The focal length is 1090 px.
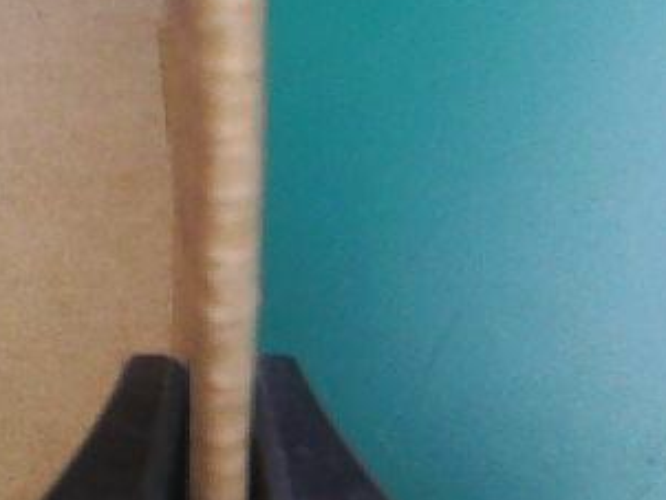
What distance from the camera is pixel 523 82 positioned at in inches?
17.34

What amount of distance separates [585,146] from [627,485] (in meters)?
0.123

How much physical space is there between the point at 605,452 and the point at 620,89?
0.447 feet

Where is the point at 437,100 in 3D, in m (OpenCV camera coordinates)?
(0.042, -0.061, 0.446)

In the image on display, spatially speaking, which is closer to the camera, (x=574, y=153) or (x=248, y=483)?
(x=248, y=483)

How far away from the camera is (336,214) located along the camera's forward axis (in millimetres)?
441

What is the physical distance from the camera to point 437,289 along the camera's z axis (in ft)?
1.385

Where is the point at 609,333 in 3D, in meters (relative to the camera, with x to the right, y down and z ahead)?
(0.096, 0.028, 0.404)

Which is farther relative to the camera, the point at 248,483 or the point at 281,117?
the point at 281,117

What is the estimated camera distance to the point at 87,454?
95 millimetres

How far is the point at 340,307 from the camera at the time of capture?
1.405 feet

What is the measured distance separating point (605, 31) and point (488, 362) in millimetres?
139

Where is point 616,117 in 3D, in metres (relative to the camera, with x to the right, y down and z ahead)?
(0.106, -0.051, 0.427)

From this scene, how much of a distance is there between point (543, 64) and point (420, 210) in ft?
0.250

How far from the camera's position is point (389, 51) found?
1.504ft

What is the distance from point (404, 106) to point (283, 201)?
0.207 ft

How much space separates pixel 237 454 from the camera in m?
0.100

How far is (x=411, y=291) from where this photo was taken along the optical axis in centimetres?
42.4

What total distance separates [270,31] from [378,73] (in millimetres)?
54

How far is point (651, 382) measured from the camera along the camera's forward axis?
1.299 ft
